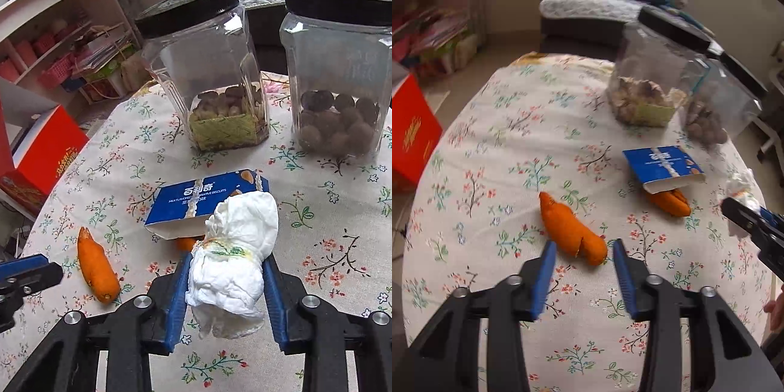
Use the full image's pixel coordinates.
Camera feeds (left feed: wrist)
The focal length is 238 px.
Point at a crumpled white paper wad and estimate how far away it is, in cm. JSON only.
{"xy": [236, 255], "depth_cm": 9.8}
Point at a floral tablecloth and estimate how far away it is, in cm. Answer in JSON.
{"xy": [362, 240], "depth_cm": 17.1}
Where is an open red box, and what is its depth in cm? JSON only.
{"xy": [36, 155], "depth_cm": 48.4}
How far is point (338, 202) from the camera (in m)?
0.192
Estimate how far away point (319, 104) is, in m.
0.178
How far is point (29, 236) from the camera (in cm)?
28.8
